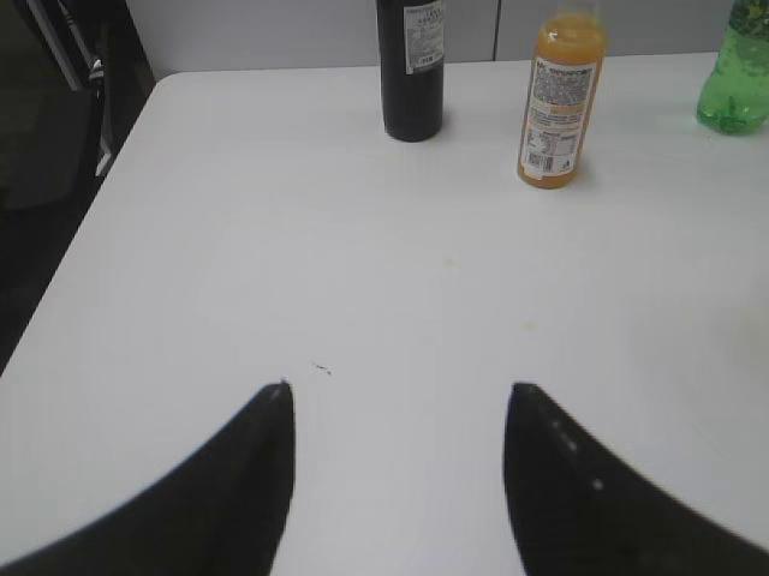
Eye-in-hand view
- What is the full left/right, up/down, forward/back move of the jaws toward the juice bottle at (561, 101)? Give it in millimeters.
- Right by 126 mm, up by 36 mm and forward by 364 mm.
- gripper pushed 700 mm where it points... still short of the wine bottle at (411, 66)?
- No.
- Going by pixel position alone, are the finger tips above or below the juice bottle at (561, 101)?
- Below.
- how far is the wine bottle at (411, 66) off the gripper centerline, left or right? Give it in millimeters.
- Right by 15 mm.
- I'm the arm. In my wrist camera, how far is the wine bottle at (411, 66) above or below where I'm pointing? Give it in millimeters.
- Up by 59 mm.
